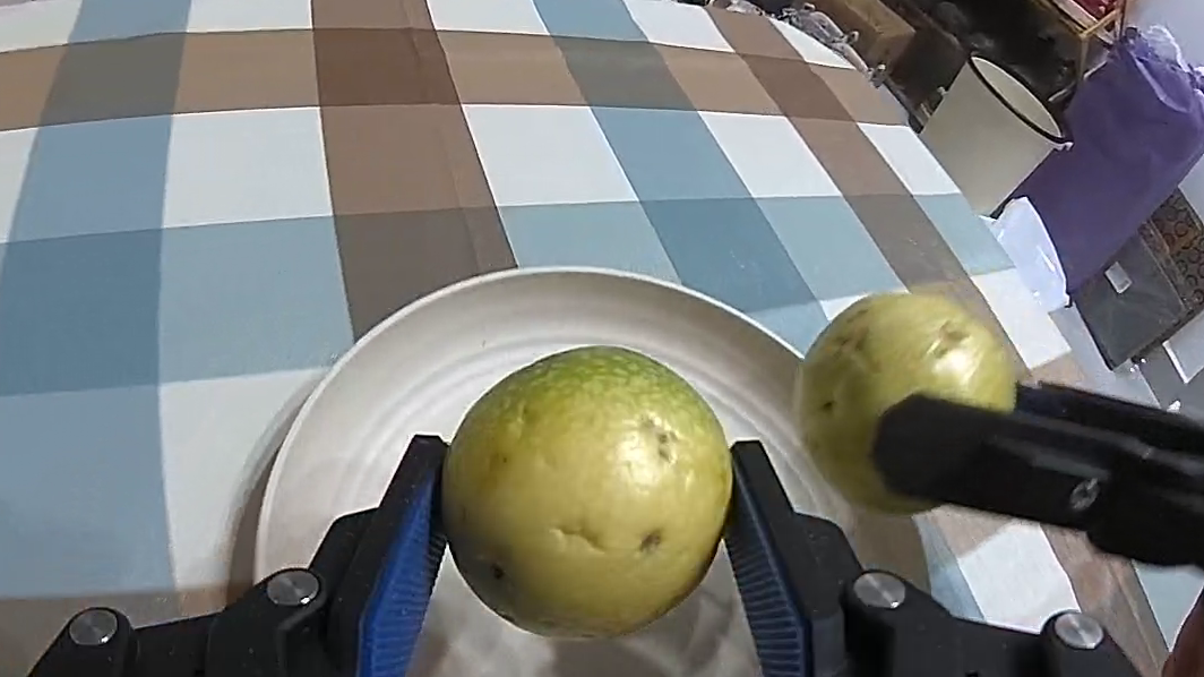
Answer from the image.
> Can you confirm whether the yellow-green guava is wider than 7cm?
no
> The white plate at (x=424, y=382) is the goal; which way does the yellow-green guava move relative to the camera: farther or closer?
farther
